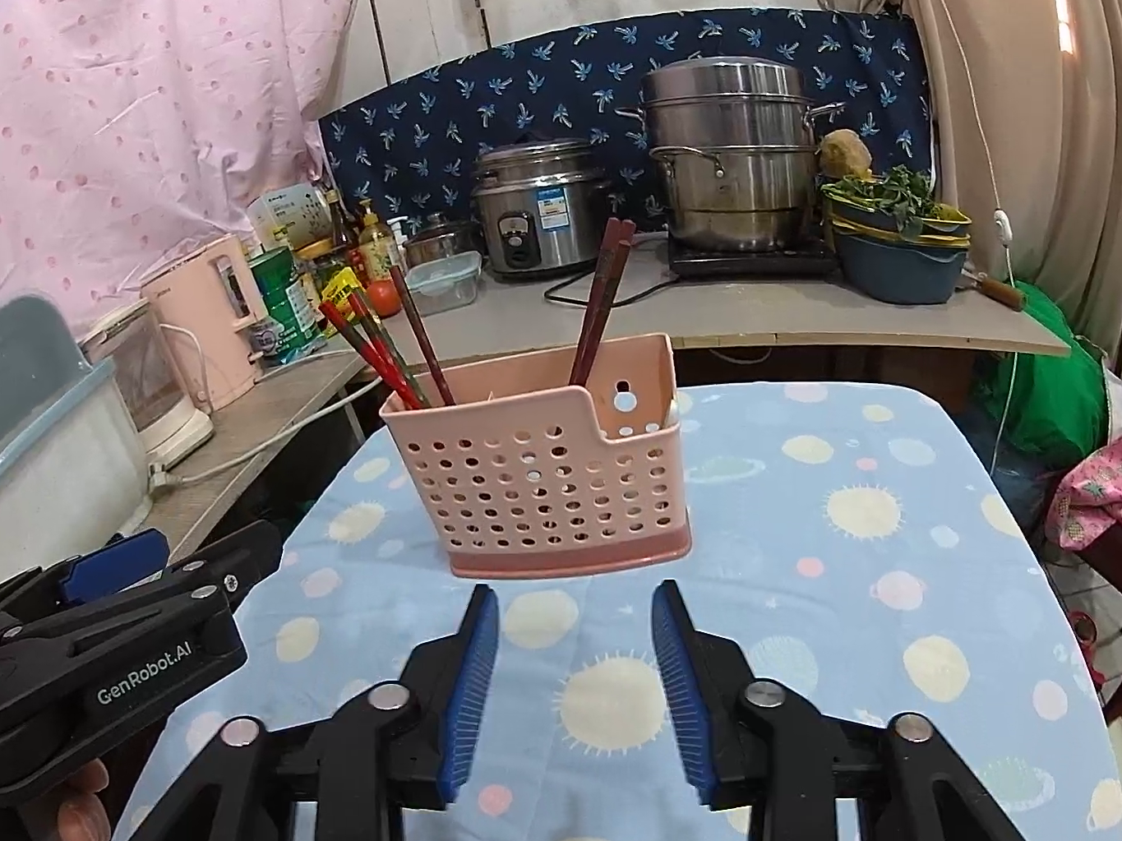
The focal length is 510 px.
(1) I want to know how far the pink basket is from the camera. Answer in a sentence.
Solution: The depth of the pink basket is 316 millimetres.
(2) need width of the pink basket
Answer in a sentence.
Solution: The pink basket is approximately 178 millimetres in width.
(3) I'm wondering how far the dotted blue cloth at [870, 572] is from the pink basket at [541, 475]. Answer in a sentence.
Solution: Taking depth into account, the pink basket at [541, 475] and the dotted blue cloth at [870, 572] are 232 millimetres apart.
